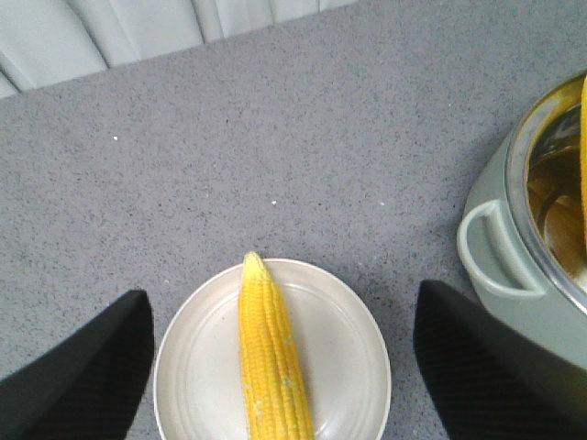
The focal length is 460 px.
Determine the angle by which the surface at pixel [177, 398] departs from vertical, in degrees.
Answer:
56 deg.
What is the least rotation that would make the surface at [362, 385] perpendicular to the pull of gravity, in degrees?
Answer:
27 deg.
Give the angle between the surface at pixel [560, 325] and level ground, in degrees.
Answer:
88 deg.
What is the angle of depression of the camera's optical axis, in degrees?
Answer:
65 deg.
